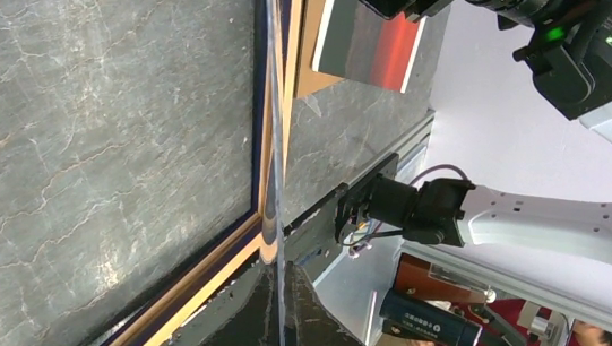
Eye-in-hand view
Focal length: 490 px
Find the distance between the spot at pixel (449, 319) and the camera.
1.010 m
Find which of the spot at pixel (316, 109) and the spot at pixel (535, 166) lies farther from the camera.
the spot at pixel (535, 166)
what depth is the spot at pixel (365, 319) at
0.993 m
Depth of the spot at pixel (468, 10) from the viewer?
0.851 m
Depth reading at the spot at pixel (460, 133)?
0.947 m
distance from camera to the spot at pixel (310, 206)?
0.559 m
